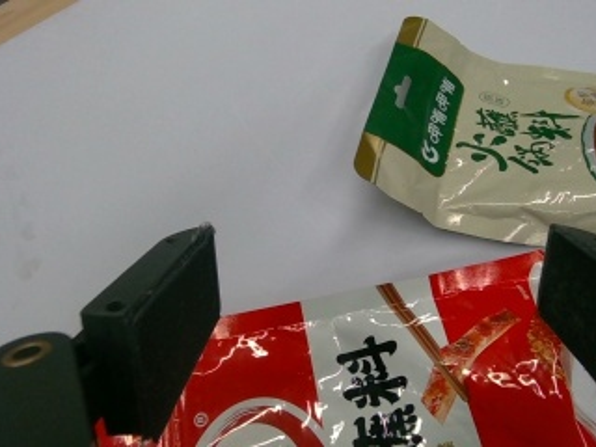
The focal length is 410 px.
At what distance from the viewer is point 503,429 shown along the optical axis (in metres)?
0.139

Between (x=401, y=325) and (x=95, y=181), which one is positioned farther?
(x=95, y=181)

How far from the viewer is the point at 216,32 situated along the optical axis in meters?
0.289

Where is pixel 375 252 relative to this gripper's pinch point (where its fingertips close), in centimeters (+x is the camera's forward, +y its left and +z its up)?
(8.6, -1.8, -0.7)

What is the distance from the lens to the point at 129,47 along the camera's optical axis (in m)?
0.295

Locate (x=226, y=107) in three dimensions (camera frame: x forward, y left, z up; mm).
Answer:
(257, 44, 72)

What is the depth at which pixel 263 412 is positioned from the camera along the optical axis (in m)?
0.167

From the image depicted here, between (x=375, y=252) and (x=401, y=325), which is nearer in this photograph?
(x=401, y=325)

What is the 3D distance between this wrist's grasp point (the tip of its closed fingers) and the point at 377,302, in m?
0.070

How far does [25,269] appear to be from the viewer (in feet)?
0.738

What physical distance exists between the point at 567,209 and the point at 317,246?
0.120 meters

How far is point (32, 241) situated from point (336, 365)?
0.178 metres

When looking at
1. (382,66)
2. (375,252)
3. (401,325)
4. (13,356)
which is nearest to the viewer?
(13,356)

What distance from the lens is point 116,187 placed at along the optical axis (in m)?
0.241

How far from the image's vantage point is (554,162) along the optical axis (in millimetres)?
190

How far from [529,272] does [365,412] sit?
0.091m

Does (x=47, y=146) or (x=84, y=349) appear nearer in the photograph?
(x=84, y=349)

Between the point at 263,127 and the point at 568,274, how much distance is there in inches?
7.64

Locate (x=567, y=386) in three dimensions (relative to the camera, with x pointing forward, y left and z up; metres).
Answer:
(0.137, -0.097, -0.059)

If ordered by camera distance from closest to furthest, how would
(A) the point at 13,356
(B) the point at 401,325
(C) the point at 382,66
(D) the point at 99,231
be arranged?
(A) the point at 13,356
(B) the point at 401,325
(D) the point at 99,231
(C) the point at 382,66

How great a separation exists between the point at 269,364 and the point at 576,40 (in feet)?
0.878

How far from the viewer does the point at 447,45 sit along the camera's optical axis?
234 mm

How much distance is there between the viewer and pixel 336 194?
0.711 feet

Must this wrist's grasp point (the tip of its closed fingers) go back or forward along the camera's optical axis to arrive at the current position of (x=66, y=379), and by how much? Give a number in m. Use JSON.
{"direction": "back", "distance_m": 0.053}

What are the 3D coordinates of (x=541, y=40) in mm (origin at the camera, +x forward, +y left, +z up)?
(244, -156, 118)

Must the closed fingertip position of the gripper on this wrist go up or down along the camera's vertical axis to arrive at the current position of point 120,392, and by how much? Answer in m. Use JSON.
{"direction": "down", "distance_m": 0.020}

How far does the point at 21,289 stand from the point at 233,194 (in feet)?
0.385
